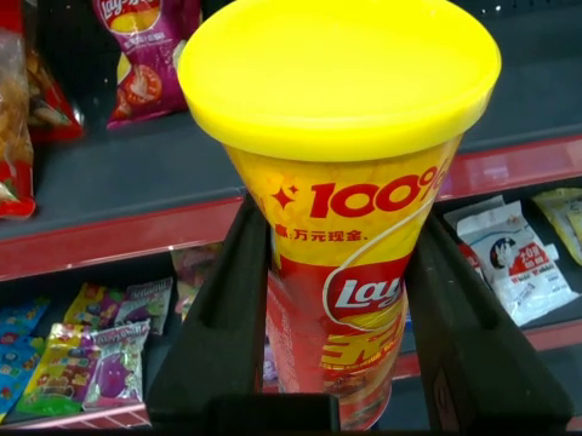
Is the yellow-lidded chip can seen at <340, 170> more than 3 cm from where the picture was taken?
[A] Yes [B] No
[A] Yes

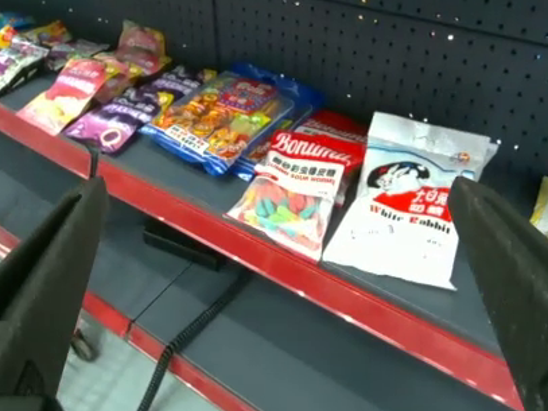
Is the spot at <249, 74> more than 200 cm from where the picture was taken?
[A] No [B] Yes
[A] No

